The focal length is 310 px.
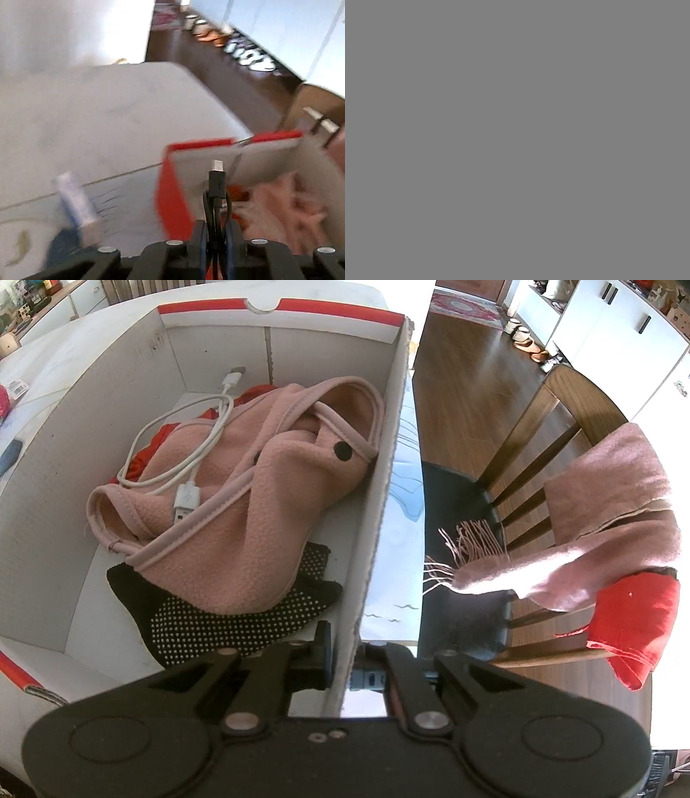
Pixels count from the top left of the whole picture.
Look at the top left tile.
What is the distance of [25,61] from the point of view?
120.3 centimetres

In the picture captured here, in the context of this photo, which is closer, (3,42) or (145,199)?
(145,199)

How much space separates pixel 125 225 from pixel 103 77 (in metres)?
0.339

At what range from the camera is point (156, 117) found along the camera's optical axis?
54.6 centimetres

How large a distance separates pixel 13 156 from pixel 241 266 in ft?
1.385

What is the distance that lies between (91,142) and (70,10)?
36.90 inches

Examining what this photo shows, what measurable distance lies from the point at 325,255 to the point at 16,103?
1.792 ft

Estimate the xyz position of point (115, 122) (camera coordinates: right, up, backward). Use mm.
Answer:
(-96, 30, -514)

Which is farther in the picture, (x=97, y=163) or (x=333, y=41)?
(x=333, y=41)

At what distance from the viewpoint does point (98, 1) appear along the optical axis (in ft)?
3.943

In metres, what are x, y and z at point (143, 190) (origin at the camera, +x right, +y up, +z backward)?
(-0.041, -0.069, -0.424)

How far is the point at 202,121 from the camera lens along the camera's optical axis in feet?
1.843

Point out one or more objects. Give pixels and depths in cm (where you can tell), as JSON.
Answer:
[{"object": "folded black cable", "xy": [215, 209]}, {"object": "red cardboard box", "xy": [174, 201], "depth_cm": 31.7}]

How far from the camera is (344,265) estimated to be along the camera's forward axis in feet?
0.250

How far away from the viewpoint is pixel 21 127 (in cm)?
46.4

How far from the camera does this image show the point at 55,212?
370 millimetres

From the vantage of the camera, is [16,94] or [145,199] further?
[16,94]

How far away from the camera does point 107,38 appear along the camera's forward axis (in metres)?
1.355
